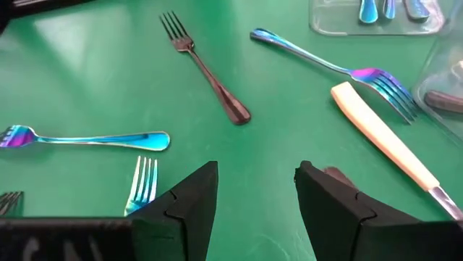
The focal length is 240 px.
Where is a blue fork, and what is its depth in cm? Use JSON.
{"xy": [142, 196], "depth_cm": 19.5}
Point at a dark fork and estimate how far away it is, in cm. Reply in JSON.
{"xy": [239, 114], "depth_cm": 23.2}
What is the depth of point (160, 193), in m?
0.200
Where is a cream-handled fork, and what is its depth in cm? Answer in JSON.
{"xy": [359, 112], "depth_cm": 20.6}
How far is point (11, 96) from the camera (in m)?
0.299
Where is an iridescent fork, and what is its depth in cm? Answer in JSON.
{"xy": [373, 77], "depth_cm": 21.7}
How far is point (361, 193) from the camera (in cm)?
7.3
